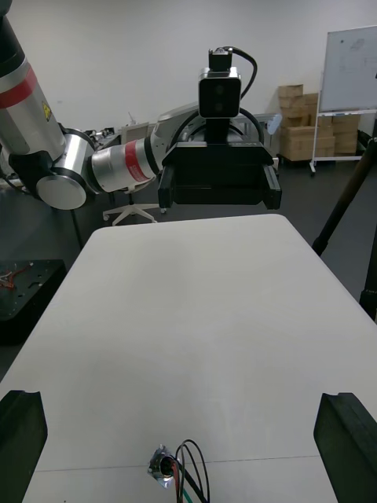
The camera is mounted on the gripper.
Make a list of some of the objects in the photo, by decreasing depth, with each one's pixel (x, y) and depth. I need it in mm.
- cardboard box: [287, 122], 4967 mm
- cardboard box: [301, 111], 4827 mm
- cardboard box: [291, 102], 4798 mm
- cardboard box: [337, 154], 4783 mm
- cardboard box: [287, 91], 4782 mm
- cardboard box: [312, 99], 4709 mm
- cardboard box: [345, 143], 4701 mm
- cardboard box: [298, 131], 4679 mm
- cardboard box: [324, 131], 4648 mm
- cardboard box: [342, 124], 4592 mm
- whiteboard: [349, 80], 4105 mm
- white swivel chair: [137, 131], 3123 mm
- silver connector with wires: [164, 467], 368 mm

